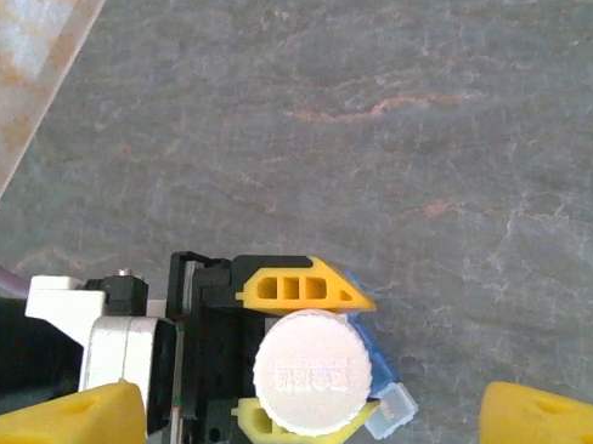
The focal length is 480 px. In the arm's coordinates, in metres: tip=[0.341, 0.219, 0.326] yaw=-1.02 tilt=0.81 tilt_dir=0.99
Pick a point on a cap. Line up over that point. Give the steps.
Cap: at (312, 371)
Where the gripper would land: (475, 366)
Offset right in the picture ≈ -0.029 m
Offset up in the picture ≈ 0.004 m
Picture right, in the arm's axes = (cos(yaw), sin(yaw)) = (cos(-1.02), sin(-1.02)) = (0.523, -0.852)
Picture up, in the arm's axes = (-sin(yaw), cos(yaw)) = (0.852, 0.523)
Move = offset right × picture right + offset up × picture up = -0.029 × (0.523, -0.852) + 0.004 × (0.852, 0.523) = (-0.012, 0.027) m
Target = tip + move = (0.341, 0.219) + (-0.012, 0.027) = (0.329, 0.246) m
Length of the move = √((-0.012)² + 0.027²) = 0.030 m
Lined up to begin with (within 0.02 m)? 0.030 ≥ 0.02, so no
